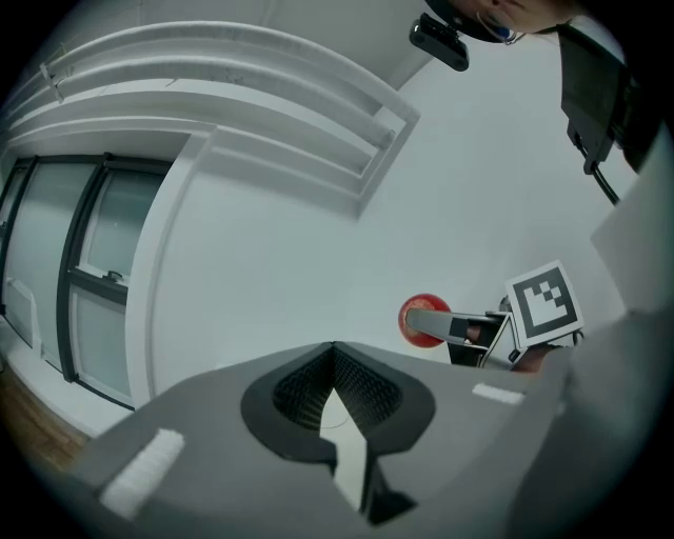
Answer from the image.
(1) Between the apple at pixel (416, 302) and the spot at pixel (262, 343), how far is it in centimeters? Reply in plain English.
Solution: Roughly 65.2 centimeters.
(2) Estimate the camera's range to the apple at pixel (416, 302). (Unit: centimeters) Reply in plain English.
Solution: Its depth is about 19.5 centimeters.
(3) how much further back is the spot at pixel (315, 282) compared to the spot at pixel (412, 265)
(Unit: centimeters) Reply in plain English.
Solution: Something like 17.1 centimeters.
